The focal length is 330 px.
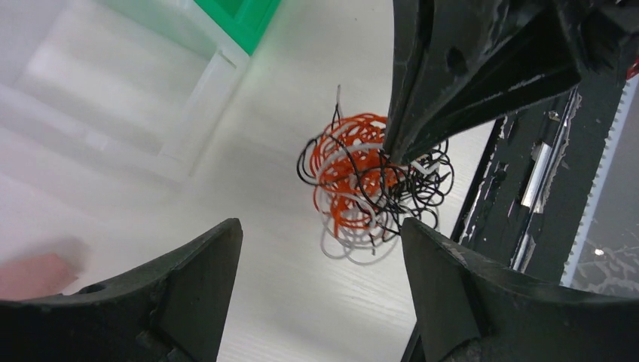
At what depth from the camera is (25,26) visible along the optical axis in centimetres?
28.1

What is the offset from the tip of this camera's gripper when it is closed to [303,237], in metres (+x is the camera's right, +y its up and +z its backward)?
(-0.018, -0.033, -0.151)

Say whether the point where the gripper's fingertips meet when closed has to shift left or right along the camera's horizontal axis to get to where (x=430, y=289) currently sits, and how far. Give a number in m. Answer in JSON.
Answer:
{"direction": "right", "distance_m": 0.037}

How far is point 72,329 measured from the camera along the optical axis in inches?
1.93

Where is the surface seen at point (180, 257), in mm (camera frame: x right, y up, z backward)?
(-43, -22, -96)

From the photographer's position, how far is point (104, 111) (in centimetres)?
28.4

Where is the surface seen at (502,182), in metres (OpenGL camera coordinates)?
(0.179, 0.000, -0.327)

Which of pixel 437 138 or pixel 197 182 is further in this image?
pixel 197 182

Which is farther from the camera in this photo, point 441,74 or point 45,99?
point 45,99

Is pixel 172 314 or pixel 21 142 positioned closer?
pixel 172 314

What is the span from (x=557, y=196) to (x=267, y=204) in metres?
0.293

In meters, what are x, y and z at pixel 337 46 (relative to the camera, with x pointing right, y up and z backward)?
(0.013, 0.132, -0.315)

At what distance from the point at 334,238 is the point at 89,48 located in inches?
10.94

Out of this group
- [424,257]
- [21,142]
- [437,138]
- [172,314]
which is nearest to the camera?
[172,314]

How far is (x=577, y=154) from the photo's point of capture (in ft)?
1.103

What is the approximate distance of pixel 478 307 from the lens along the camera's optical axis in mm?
74

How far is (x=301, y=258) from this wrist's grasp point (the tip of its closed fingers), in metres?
0.159

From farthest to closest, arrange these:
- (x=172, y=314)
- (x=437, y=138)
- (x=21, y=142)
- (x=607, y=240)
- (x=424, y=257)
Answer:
(x=607, y=240)
(x=21, y=142)
(x=437, y=138)
(x=424, y=257)
(x=172, y=314)

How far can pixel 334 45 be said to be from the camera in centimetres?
31.5

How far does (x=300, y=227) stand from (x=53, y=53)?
0.265m

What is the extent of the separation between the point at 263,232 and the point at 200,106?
12.0 centimetres

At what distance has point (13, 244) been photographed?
0.269 m

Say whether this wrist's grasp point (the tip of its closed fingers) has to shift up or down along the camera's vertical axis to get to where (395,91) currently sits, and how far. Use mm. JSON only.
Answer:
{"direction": "up", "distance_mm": 53}

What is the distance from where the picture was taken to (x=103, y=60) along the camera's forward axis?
0.287m

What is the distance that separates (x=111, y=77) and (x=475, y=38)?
0.315 metres

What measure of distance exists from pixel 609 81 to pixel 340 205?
0.351 meters

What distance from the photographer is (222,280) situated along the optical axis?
0.390 ft
